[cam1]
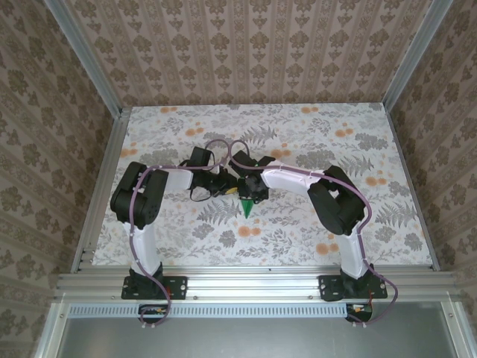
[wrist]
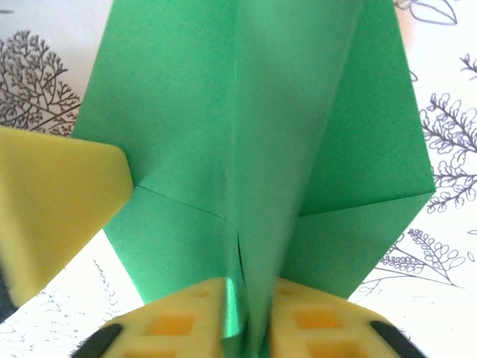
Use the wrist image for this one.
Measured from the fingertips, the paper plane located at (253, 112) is 6cm away.
